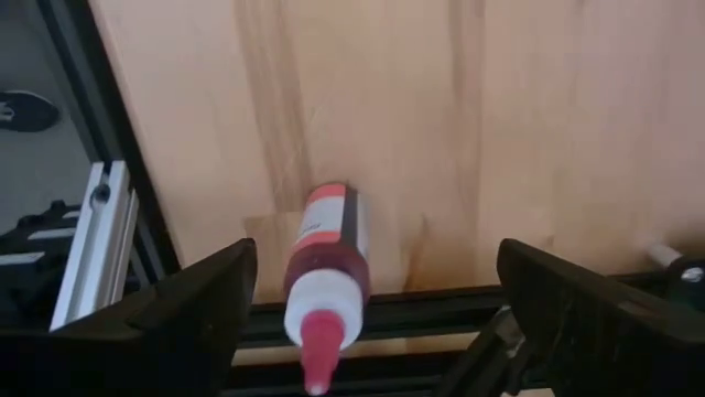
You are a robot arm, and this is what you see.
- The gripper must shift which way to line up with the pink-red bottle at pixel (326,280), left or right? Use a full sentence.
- In this image, the pink-red bottle at pixel (326,280) sits on the gripper's left.
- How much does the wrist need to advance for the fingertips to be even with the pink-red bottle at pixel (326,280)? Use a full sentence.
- Moving straight along its axis, the tool tip reaches the level of the pink-red bottle at pixel (326,280) after 0.012 m.
